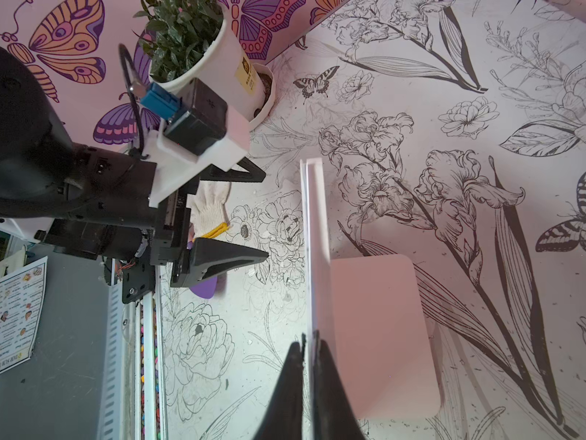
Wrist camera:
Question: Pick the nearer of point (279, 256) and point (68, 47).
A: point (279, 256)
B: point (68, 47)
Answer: A

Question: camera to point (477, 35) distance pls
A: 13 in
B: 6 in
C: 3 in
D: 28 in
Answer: A

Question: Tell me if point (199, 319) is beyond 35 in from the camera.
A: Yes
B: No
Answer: B

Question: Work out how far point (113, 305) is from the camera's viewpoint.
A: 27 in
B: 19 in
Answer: B

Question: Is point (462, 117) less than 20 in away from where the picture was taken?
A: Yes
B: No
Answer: A

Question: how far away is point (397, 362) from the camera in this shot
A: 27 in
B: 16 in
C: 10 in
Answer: C

